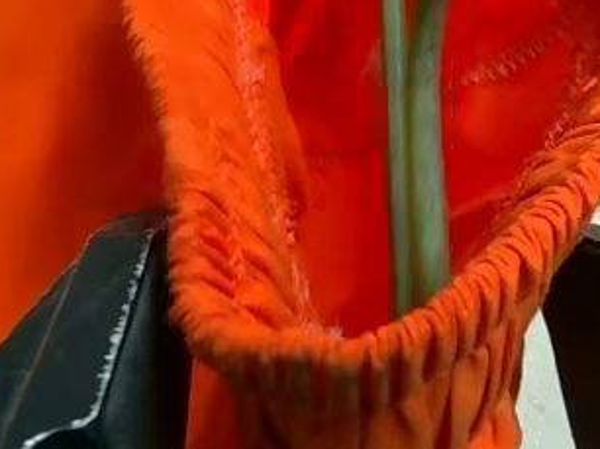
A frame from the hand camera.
the depth at point (440,49)? Report lengths in cm.
10.0
Between point (477,104) and point (536,165), how far is it? Report lengths in cm.
3.1
What's the range from the camera to point (461,336)? Report lengths in cm.
6.5
For this image, determine the depth of point (189,59). Report lengths in cm.
8.4
